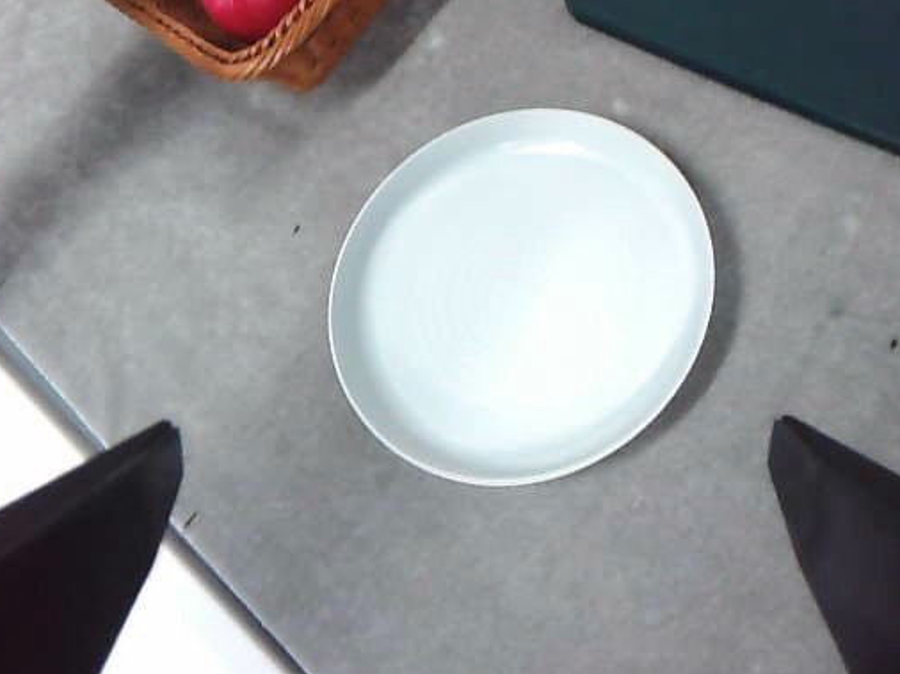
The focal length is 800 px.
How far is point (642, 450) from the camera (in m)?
0.34
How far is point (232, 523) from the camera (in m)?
0.39
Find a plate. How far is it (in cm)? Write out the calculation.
Position in the image: (522, 288)
Edge pixels: (329, 296), (712, 296)
Apparent size = 712 − 329 = 383 px
Actual size ≈ 18.3 cm
Distance = focal length × actual size ÷ apparent size = 800 × 18.3 ÷ 383 = 38.2 cm
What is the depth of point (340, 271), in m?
0.41
